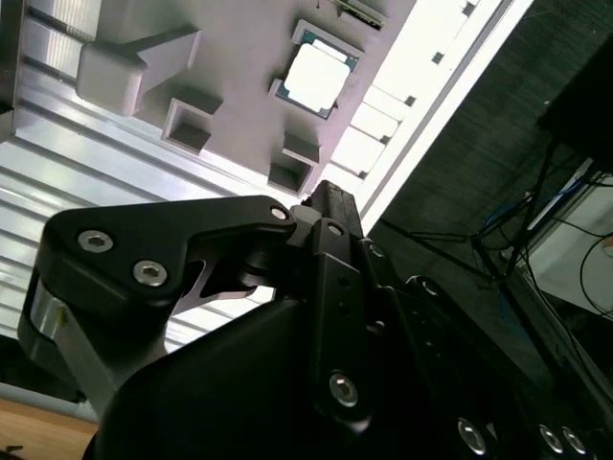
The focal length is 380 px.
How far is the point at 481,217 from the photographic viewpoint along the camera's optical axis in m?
1.35

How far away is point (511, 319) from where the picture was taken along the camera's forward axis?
5.183 feet

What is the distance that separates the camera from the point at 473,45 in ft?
1.01

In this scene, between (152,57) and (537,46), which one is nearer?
(152,57)

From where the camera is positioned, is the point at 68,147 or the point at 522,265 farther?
the point at 522,265

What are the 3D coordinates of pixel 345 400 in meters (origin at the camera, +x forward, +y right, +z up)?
(0.065, 0.007, -0.030)

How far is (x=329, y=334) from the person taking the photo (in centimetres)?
7.6

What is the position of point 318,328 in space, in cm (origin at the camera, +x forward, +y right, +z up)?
(7.7, 0.3, -2.1)

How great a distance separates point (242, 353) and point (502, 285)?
3.697ft

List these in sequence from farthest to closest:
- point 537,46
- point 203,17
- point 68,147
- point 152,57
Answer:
point 537,46
point 68,147
point 203,17
point 152,57

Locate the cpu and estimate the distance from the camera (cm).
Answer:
(316, 78), 30.0 cm

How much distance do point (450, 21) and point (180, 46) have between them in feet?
0.68

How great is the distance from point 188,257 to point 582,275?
1579 millimetres

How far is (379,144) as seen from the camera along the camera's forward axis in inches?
13.87

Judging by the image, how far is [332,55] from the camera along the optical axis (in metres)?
0.29

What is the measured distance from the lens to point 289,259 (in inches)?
4.47

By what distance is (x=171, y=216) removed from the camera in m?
0.09

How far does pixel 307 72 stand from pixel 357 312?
10.00 inches
